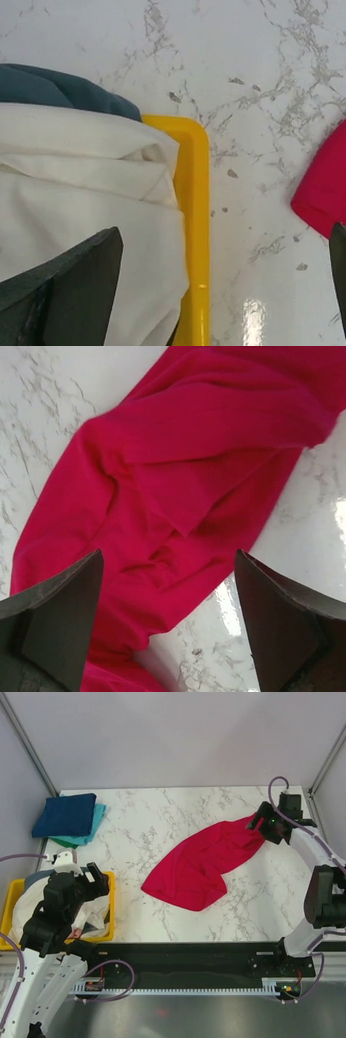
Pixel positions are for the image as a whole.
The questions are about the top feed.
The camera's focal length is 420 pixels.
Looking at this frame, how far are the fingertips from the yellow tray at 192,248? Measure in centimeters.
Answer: My estimate: 14.7 centimeters.
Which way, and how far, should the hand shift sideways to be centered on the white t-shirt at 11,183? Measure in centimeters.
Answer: For the white t-shirt at 11,183: 11.8 centimeters to the left.
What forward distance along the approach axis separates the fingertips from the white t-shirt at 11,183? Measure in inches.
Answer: 2.6 inches in the pointing direction.
